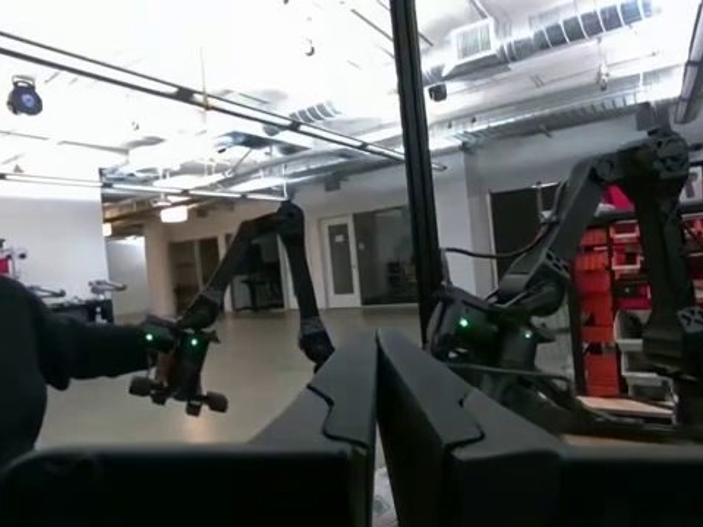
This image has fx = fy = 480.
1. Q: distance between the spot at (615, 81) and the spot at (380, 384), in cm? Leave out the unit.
497.2
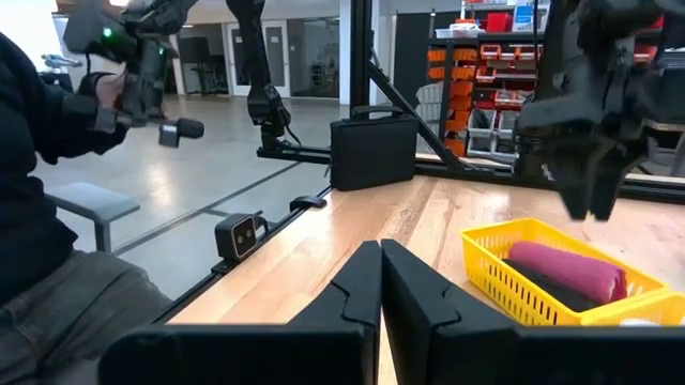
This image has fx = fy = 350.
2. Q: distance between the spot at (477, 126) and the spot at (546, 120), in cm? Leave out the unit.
230.1
